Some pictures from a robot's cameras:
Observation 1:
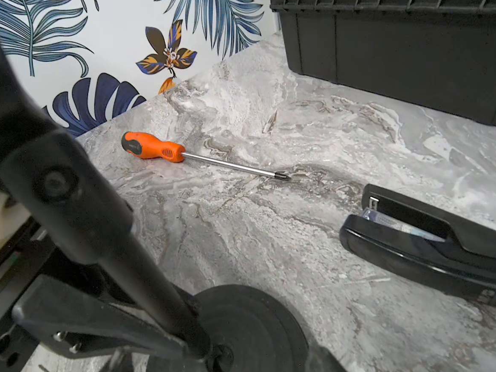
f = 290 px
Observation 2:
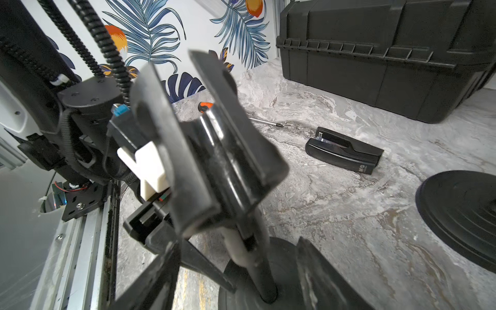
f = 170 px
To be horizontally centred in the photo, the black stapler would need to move left.
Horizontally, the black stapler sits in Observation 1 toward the right.
